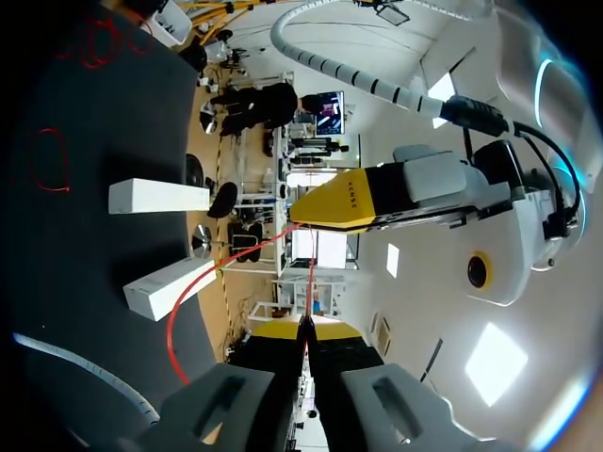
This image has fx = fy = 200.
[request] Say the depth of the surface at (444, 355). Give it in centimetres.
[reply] 150.8 cm.
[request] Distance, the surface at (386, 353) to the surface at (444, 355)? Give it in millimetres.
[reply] 2077 mm.
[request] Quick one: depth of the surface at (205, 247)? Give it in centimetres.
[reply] 182.2 cm.
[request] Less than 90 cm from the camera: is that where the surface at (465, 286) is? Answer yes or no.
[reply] No.
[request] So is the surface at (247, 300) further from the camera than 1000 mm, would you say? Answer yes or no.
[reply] Yes.
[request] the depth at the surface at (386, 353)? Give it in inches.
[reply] 128.6 in.
